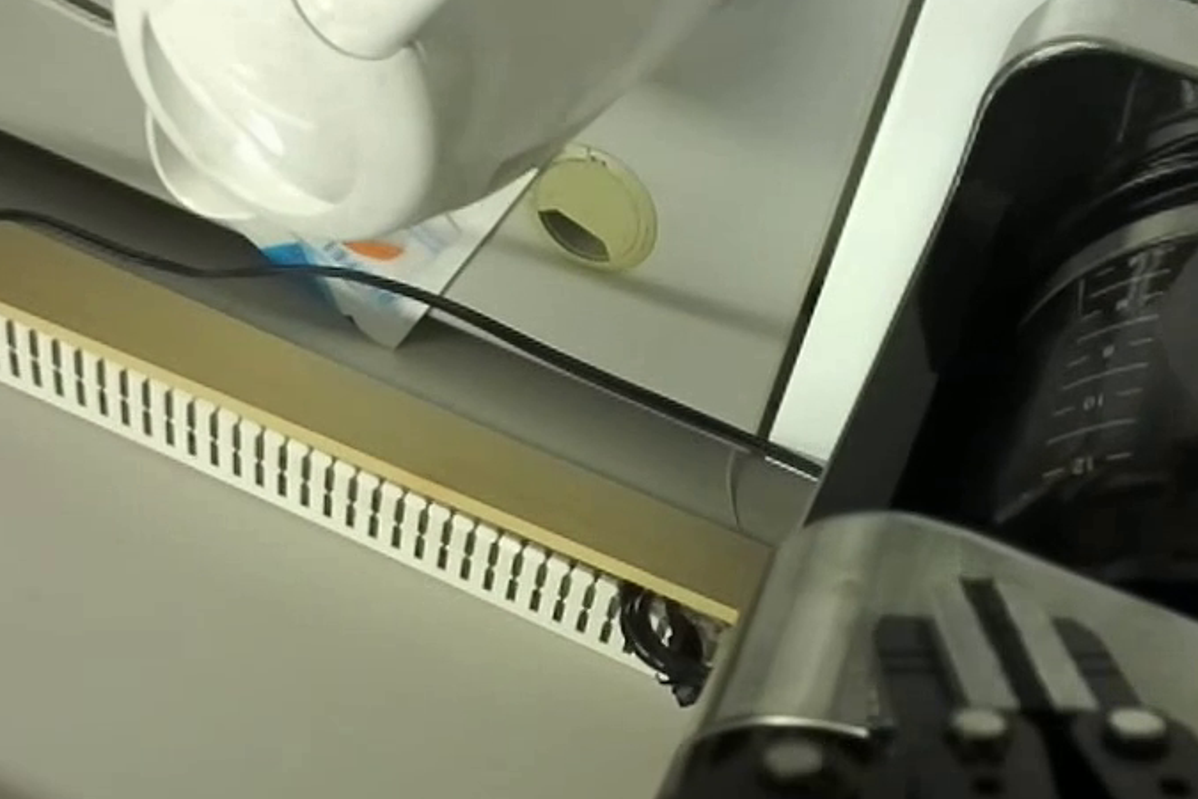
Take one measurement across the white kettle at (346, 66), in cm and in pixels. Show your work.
Actual size ≈ 16.8 cm
Opposite edges: (125, 66), (652, 66)
Apparent size = 652 - 125 = 527 px
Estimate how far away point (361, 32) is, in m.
0.341
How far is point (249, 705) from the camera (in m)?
0.592
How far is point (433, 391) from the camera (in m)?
0.679
